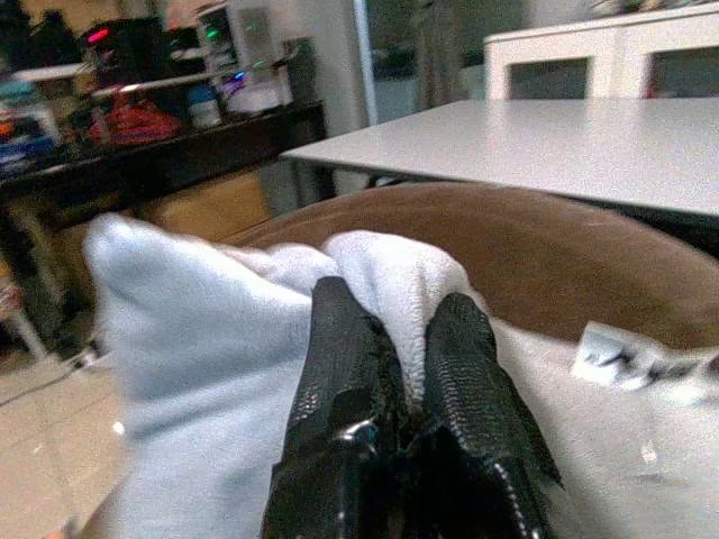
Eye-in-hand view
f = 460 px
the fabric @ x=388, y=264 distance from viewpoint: 8.1 cm
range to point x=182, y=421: 10.6 cm
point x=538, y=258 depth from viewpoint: 48.5 cm
